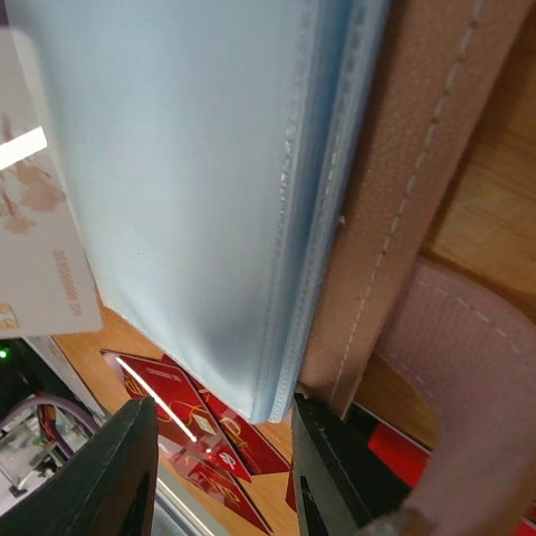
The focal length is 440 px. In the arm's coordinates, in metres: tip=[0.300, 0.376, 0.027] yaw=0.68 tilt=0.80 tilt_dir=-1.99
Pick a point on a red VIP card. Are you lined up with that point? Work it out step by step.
Red VIP card: at (261, 457)
Spot straight below the gripper: (245, 399)
Gap right in the picture ≈ -0.001 m
Gap up in the picture ≈ -0.056 m
Picture right, in the arm's axes = (cos(yaw), sin(yaw)) = (cos(0.68), sin(0.68)) = (0.778, 0.629)
Picture up, in the arm's axes = (-sin(yaw), cos(yaw)) = (-0.629, 0.778)
Move = gap right * picture right + gap up * picture up = -0.001 * (0.778, 0.629) + (-0.056) * (-0.629, 0.778) = (0.034, -0.044) m
Target = tip + move = (0.300, 0.376) + (0.034, -0.044) = (0.334, 0.332) m
Length of the move = sqrt(0.034^2 + (-0.044)^2) = 0.056 m
Lined up (within 0.02 m)? 0.056 >= 0.02, so no
